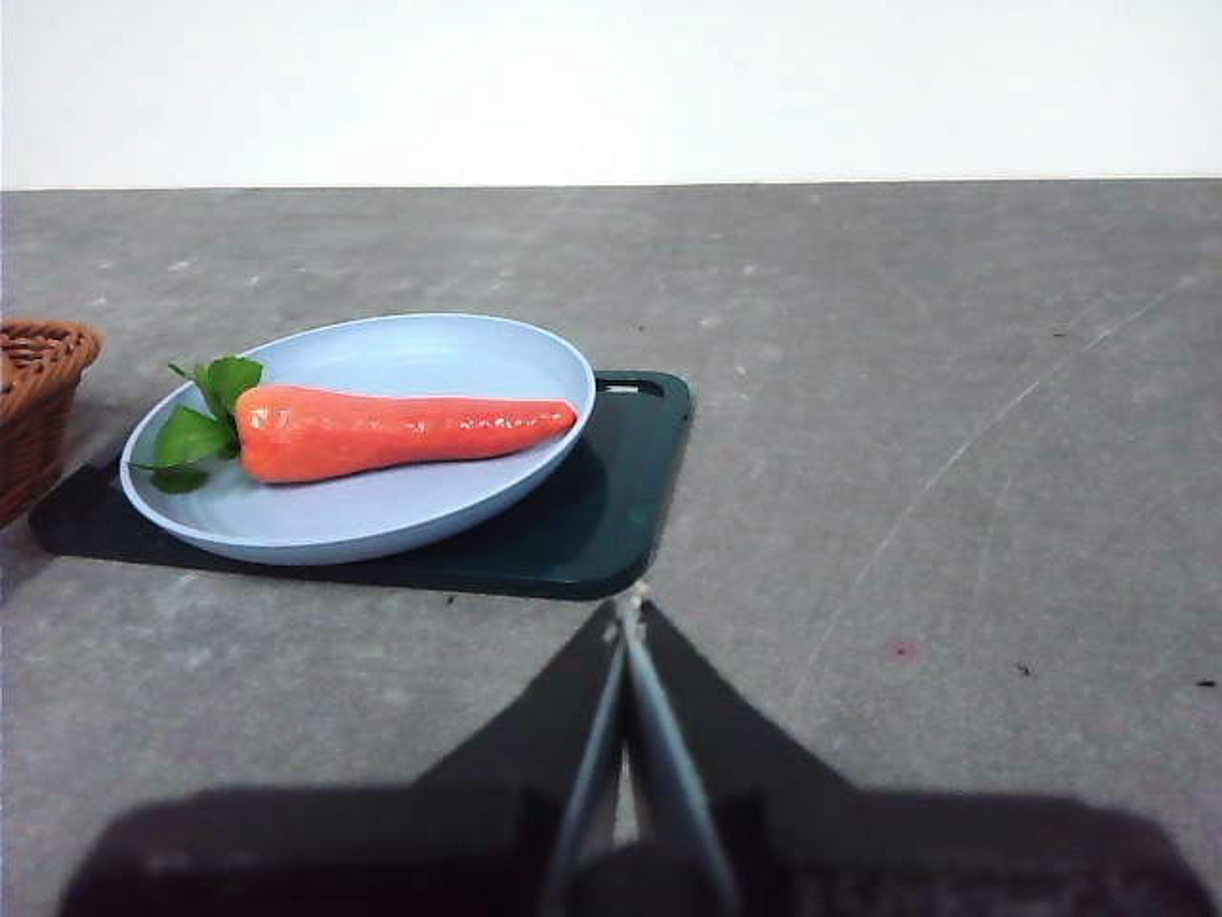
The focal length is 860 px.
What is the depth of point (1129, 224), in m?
0.597
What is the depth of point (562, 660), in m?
0.106
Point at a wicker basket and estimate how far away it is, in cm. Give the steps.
Position in the image: (48, 354)
Edge pixels: (50, 321), (50, 486)
Span in pixels = 486 - 321 = 165 px
Real span ~ 7.5 cm
Distance from the camera = focal length * real span / span in pixels = 860 * 7.5 / 165 = 39.1 cm
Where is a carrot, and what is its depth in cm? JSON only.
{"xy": [302, 434], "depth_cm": 35.1}
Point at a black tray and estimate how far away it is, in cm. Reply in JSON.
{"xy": [579, 535], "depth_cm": 33.6}
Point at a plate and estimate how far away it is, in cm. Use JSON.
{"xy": [524, 352], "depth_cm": 43.1}
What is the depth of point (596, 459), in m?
0.382
